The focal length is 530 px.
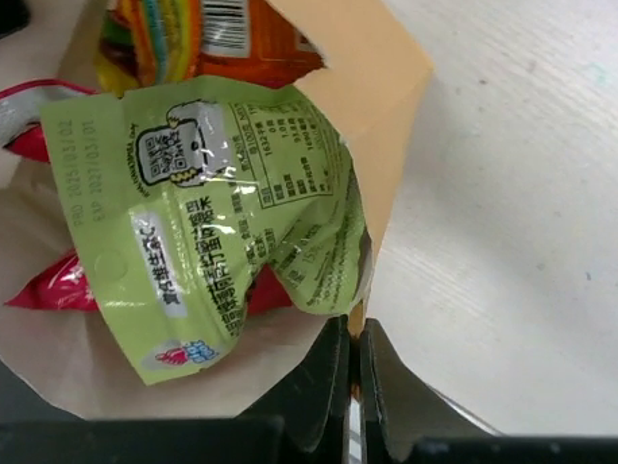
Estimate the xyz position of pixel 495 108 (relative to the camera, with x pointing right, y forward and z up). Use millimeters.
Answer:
(115, 321, 76)

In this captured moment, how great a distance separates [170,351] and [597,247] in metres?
0.281

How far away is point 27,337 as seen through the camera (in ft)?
0.636

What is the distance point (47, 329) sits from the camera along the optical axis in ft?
0.642

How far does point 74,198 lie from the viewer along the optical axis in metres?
0.153

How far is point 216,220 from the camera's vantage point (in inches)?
5.88

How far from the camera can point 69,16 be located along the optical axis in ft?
0.531

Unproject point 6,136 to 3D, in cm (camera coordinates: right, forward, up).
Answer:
(-9.1, 17.1, 2.8)

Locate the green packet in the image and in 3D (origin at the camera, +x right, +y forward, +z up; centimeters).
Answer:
[215, 212], at (-2.5, 14.9, 0.5)

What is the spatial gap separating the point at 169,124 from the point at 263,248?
0.140 ft

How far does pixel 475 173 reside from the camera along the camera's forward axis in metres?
0.332

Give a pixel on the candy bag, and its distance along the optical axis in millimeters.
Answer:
(194,3), 157 millimeters

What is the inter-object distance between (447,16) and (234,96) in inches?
8.31

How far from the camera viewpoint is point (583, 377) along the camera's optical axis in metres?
0.342

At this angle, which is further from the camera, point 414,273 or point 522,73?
point 414,273

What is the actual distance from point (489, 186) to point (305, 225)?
0.674 ft

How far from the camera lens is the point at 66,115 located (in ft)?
0.511

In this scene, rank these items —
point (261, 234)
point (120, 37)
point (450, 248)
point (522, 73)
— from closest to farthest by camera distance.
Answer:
point (261, 234) < point (120, 37) < point (522, 73) < point (450, 248)

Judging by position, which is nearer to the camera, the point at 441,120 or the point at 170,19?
the point at 170,19
